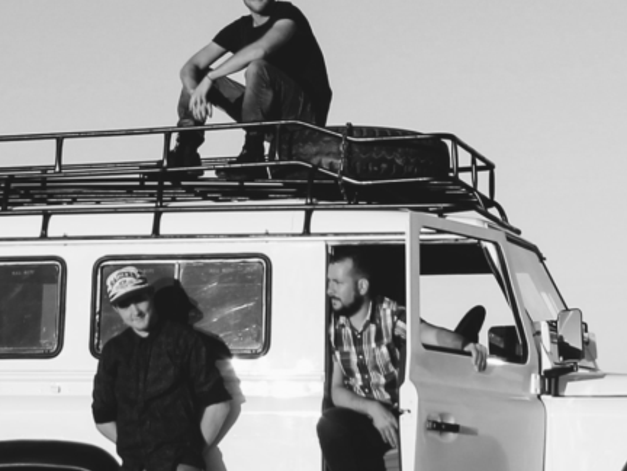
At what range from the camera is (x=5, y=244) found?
7.67 meters

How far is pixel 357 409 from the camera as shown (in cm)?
712

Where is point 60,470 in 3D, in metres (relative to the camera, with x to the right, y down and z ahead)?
(-1.37, 1.27, 7.60)

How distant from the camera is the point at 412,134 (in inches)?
300

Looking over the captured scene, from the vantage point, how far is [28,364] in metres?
7.50

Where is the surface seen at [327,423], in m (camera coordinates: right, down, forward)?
(0.07, 0.93, 7.00)

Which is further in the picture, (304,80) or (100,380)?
(304,80)

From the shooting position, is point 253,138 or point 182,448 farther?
point 253,138

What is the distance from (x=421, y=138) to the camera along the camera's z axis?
7569 mm

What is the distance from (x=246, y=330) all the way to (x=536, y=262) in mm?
1955

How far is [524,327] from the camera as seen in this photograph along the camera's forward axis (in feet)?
25.1

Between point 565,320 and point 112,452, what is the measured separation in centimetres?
250

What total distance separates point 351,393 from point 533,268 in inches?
63.8

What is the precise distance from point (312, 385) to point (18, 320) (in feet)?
5.53

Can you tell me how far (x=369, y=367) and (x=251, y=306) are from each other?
686 mm

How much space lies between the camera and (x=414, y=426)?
686 centimetres

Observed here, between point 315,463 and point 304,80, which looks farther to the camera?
point 304,80

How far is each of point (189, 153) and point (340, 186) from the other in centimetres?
104

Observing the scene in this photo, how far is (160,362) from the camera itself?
275 inches

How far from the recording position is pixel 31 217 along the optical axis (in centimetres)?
778

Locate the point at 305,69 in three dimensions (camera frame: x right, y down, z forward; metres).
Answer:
(-0.05, -1.00, 8.60)
